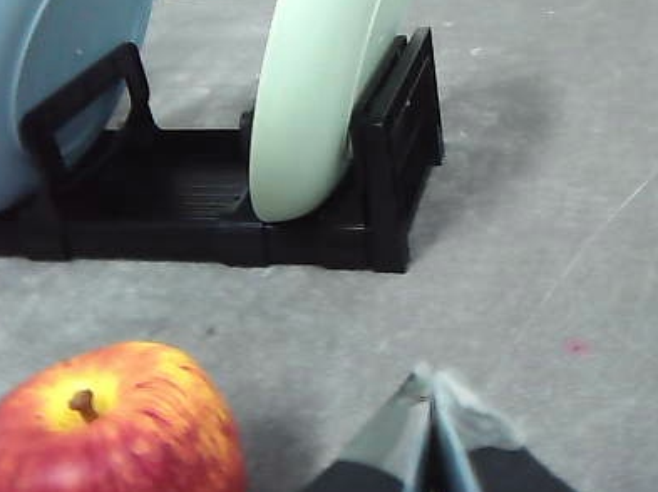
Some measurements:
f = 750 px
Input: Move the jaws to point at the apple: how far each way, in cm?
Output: 9 cm left, 5 cm down
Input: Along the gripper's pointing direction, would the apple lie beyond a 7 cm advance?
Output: no
